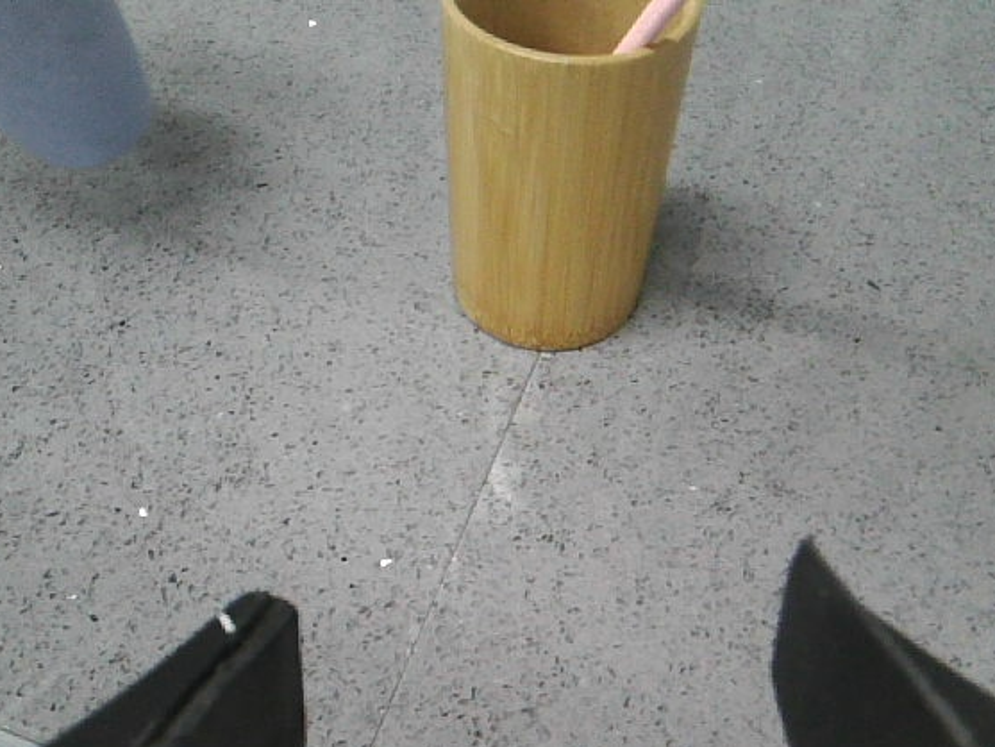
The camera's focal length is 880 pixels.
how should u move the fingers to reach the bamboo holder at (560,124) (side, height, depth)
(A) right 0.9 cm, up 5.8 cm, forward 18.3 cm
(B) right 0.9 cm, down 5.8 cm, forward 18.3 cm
A
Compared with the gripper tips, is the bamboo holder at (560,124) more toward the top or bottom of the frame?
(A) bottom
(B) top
B
